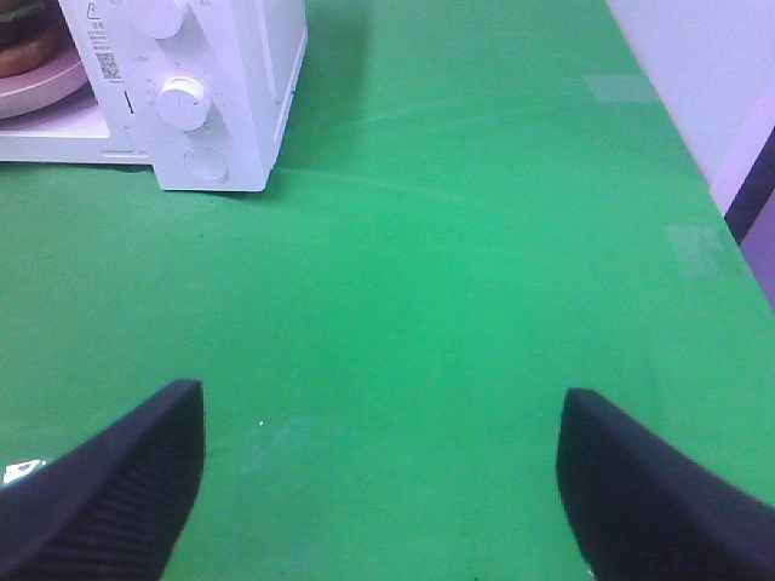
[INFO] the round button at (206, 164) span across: 3 cm
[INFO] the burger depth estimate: 53 cm
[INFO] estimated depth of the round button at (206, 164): 51 cm
